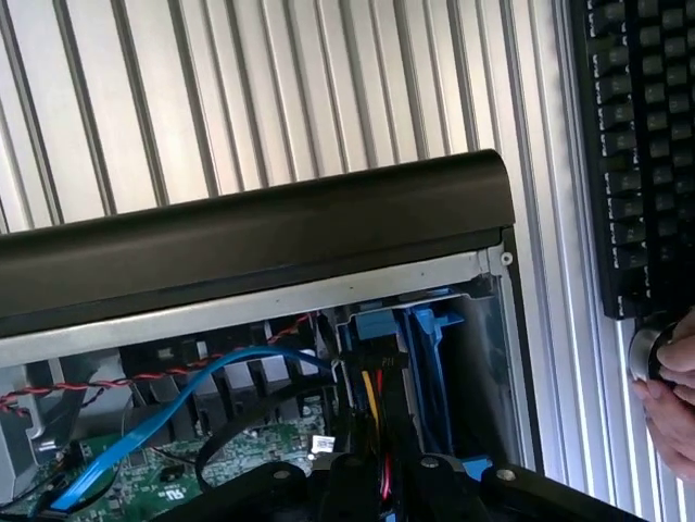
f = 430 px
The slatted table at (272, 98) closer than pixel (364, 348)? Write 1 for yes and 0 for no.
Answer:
0
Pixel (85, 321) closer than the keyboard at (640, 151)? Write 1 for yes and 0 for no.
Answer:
1
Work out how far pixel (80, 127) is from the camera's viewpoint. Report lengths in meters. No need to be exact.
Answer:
Depth: 0.31m.
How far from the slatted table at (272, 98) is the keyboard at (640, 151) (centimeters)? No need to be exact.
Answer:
That's roughly 27cm.
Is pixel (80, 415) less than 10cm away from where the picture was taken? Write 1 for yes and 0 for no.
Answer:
0
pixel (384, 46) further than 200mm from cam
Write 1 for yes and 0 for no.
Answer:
1
